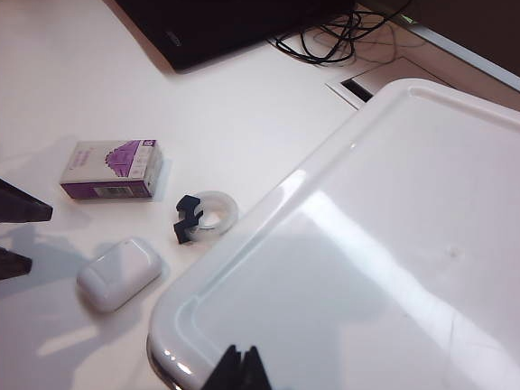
Operator: Is the purple-and-white box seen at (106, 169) less than 700 millimetres from where the fingers end? Write 1 for yes and 0 for no.
Robot: 1
Operator: Euclidean distance, fingertips → the tape roll, in millimetres?
Robot: 262 millimetres
